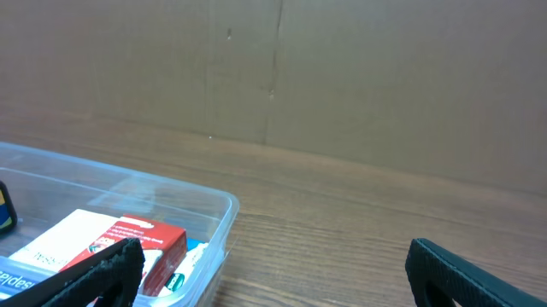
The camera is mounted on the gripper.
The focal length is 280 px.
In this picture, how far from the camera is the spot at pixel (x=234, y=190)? 46.5 cm
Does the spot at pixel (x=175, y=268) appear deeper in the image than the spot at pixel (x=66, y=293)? yes
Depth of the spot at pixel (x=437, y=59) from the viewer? 52.2 cm
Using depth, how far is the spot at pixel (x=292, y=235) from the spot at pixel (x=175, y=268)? 17.0 cm
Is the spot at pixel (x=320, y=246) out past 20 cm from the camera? yes
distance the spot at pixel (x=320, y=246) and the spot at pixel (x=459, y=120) 41.3 cm
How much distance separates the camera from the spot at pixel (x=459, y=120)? 55.7 cm
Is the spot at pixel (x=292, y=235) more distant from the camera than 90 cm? no
